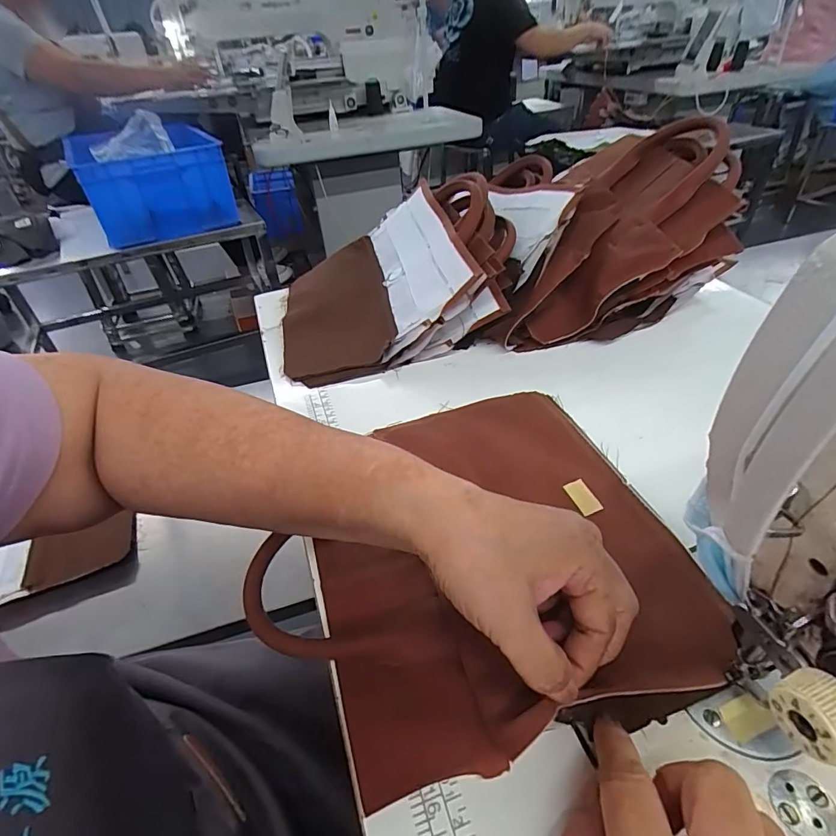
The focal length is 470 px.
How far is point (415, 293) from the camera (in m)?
0.46
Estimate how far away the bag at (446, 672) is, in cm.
30.5
